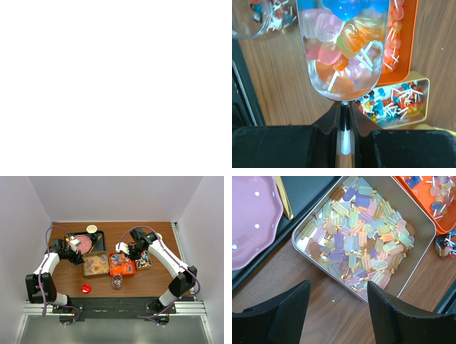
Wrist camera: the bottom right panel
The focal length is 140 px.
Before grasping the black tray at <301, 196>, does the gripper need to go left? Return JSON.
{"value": true}

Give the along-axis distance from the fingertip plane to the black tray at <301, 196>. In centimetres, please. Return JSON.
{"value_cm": 15.4}

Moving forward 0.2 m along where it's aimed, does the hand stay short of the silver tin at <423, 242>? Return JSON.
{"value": false}

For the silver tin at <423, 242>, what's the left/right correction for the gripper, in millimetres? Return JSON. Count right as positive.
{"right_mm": 155}

